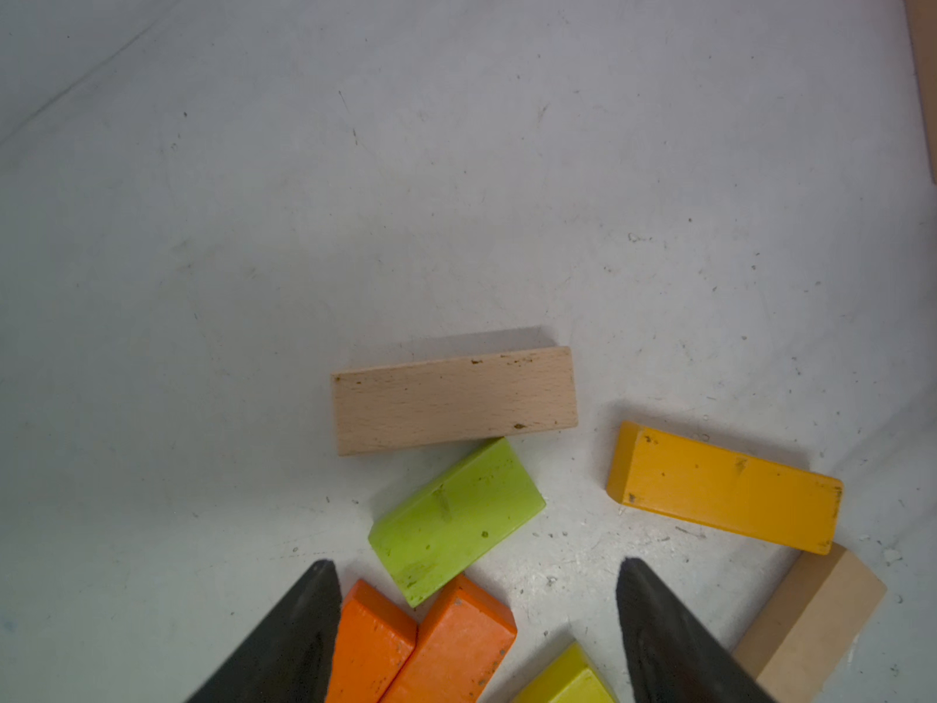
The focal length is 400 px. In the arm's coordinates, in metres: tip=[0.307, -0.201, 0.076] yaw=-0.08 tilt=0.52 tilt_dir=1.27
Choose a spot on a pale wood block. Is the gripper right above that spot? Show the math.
Pale wood block: pixel (452, 398)
Going straight down, the gripper lands at: (452, 506)
Gap right in the picture ~ 0.001 m
Gap up in the picture ~ 0.037 m
Picture right, in the arm's axes = (cos(yaw), sin(yaw)) = (cos(-0.08), sin(-0.08)) = (0.997, -0.080)
Picture up, in the arm's axes = (-sin(yaw), cos(yaw)) = (0.080, 0.997)
Move = gap right * picture right + gap up * picture up = 0.001 * (0.997, -0.080) + 0.037 * (0.080, 0.997) = (0.004, 0.037) m
Goal = tip + move = (0.307, -0.201) + (0.004, 0.037) = (0.311, -0.164) m
Distance to move = sqrt(0.004**2 + 0.037**2) = 0.037 m
Lined up (within 0.02 m)? 0.037 >= 0.02, so no
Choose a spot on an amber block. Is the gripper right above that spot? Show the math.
Amber block: pixel (724, 487)
Going straight down, the gripper lands at: (452, 506)
Gap right in the picture ~ 0.105 m
Gap up in the picture ~ 0.003 m
Picture right, in the arm's axes = (cos(yaw), sin(yaw)) = (cos(-0.08), sin(-0.08)) = (0.997, -0.080)
Picture up, in the arm's axes = (-sin(yaw), cos(yaw)) = (0.080, 0.997)
Move = gap right * picture right + gap up * picture up = 0.105 * (0.997, -0.080) + 0.003 * (0.080, 0.997) = (0.105, -0.005) m
Goal = tip + move = (0.307, -0.201) + (0.105, -0.005) = (0.412, -0.206) m
Distance to move = sqrt(0.105**2 + (-0.005)**2) = 0.105 m
Lined up (within 0.02 m)? 0.105 >= 0.02, so no
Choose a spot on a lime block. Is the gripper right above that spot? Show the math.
Lime block: pixel (455, 521)
Going straight down, the gripper lands at: (452, 506)
Gap right in the picture ~ 0.001 m
Gap up in the picture ~ -0.005 m
Picture right, in the arm's axes = (cos(yaw), sin(yaw)) = (cos(-0.08), sin(-0.08)) = (0.997, -0.080)
Picture up, in the arm's axes = (-sin(yaw), cos(yaw)) = (0.080, 0.997)
Move = gap right * picture right + gap up * picture up = 0.001 * (0.997, -0.080) + (-0.005) * (0.080, 0.997) = (0.001, -0.005) m
Goal = tip + move = (0.307, -0.201) + (0.001, -0.005) = (0.308, -0.206) m
Distance to move = sqrt(0.001**2 + (-0.005)**2) = 0.005 m
Lined up (within 0.02 m)? 0.005 < 0.02, so yes
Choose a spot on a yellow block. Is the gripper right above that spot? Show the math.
Yellow block: pixel (568, 678)
Going straight down, the gripper lands at: (452, 506)
Gap right in the picture ~ 0.044 m
Gap up in the picture ~ -0.064 m
Picture right, in the arm's axes = (cos(yaw), sin(yaw)) = (cos(-0.08), sin(-0.08)) = (0.997, -0.080)
Picture up, in the arm's axes = (-sin(yaw), cos(yaw)) = (0.080, 0.997)
Move = gap right * picture right + gap up * picture up = 0.044 * (0.997, -0.080) + (-0.064) * (0.080, 0.997) = (0.039, -0.067) m
Goal = tip + move = (0.307, -0.201) + (0.039, -0.067) = (0.346, -0.268) m
Distance to move = sqrt(0.039**2 + (-0.067)**2) = 0.078 m
Lined up (within 0.02 m)? 0.078 >= 0.02, so no
